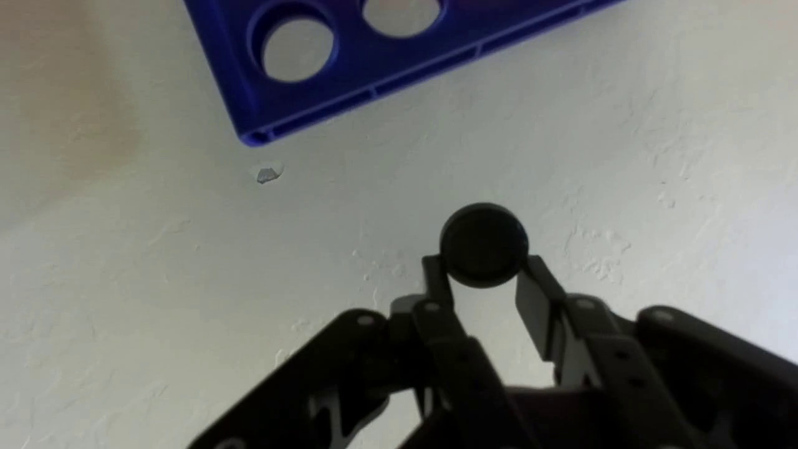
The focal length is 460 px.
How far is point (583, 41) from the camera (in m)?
0.309
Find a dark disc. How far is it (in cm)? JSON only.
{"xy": [484, 240], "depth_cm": 16.7}
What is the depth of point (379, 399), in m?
0.122
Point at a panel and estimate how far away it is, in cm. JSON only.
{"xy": [355, 62], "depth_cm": 13.7}
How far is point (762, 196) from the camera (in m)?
0.312
